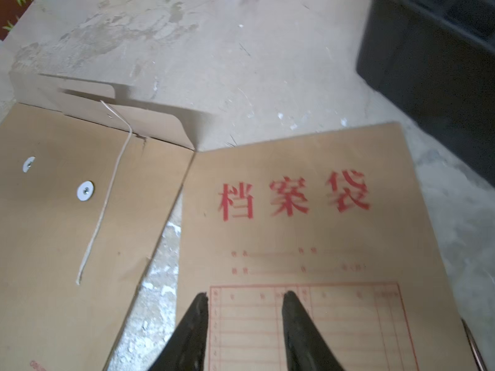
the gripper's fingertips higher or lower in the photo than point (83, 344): higher
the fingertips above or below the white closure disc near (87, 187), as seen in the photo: below
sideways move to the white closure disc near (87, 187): left by 20.4 cm
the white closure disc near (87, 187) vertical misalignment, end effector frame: down by 3.5 cm
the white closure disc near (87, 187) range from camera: 26.8 cm
